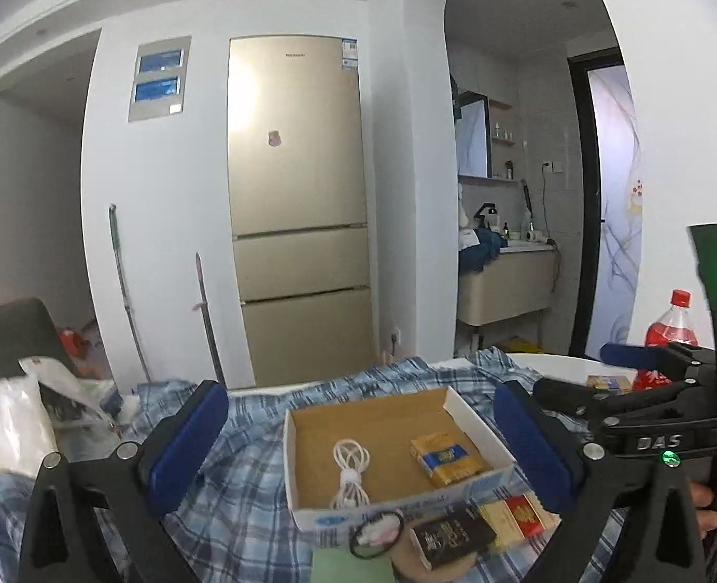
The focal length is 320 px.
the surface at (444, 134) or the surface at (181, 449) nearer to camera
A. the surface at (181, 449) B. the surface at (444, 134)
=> A
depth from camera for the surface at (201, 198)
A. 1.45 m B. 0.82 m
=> A
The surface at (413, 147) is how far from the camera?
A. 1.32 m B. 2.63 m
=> A
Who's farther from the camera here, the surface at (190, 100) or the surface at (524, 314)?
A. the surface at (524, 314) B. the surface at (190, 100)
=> A
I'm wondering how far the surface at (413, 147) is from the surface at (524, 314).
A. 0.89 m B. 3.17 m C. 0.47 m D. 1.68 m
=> D
